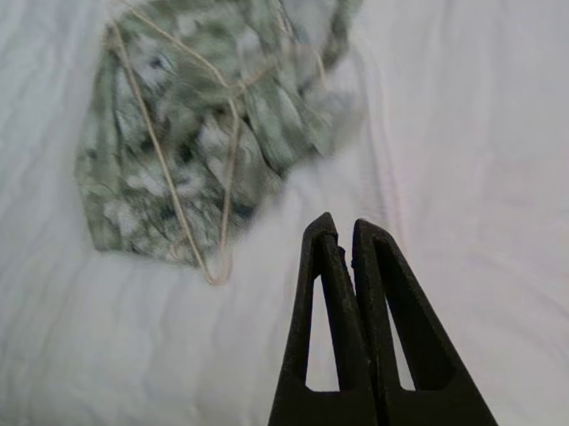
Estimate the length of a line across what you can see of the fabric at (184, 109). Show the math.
True size: about 33.3 cm
Endpoints: (91, 102), (349, 122)
Size in pixels = sqrt((349 - 91)^2 + (122 - 102)^2) = 259 px
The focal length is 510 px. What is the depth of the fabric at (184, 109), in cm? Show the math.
Depth = focal length * true size / size in pixels = 510 * 33.3 / 259 = 65.6 cm
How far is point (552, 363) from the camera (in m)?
0.486
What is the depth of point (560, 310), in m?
0.503
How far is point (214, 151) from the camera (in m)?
0.574
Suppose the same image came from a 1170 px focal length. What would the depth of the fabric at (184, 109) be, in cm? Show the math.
Depth = focal length * true size / size in pixels = 1170 * 33.3 / 259 = 150.4 cm
